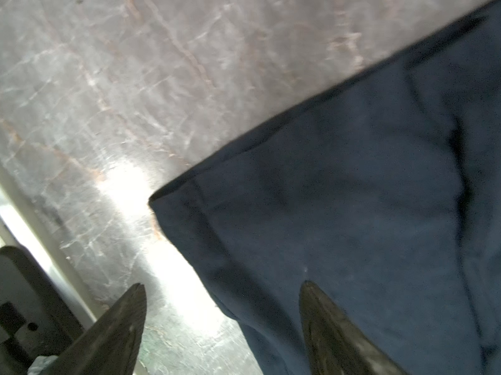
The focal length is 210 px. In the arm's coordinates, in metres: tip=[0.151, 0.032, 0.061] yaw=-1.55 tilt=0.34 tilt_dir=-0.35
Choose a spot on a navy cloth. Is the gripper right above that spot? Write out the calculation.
Navy cloth: at (366, 196)
Where the gripper would land: (210, 248)
Offset right in the image: about 0.113 m
Offset up in the image: about 0.033 m
Image right, in the arm's axes = (cos(yaw), sin(yaw)) = (cos(-1.55), sin(-1.55)) = (0.021, -1.000)
Image up, in the arm's axes = (-sin(yaw), cos(yaw)) = (1.000, 0.021)
Move = offset right * image right + offset up * image up = 0.113 * (0.021, -1.000) + 0.033 * (1.000, 0.021) = (0.035, -0.112) m
New position = tip + move = (0.151, 0.032) + (0.035, -0.112) = (0.186, -0.080) m
Distance to move = sqrt(0.035^2 + (-0.112)^2) = 0.117 m
Lined up (within 0.02 m)? 0.117 >= 0.02, so no
